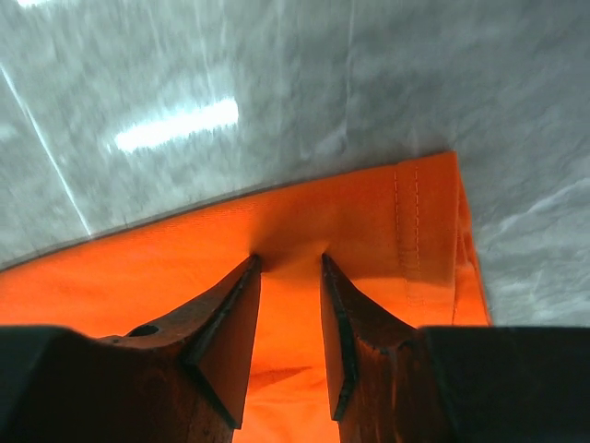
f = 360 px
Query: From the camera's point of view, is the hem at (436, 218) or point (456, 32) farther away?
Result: Probably the hem at (436, 218).
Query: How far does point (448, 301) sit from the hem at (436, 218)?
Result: About 1.8 inches.
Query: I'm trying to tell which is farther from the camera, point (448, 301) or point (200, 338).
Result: Farther: point (448, 301)
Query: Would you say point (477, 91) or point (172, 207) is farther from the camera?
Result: Point (172, 207) is further away.
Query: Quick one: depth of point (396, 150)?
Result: Close to 4.5 inches.
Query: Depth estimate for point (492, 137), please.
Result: 4.3 inches or so.
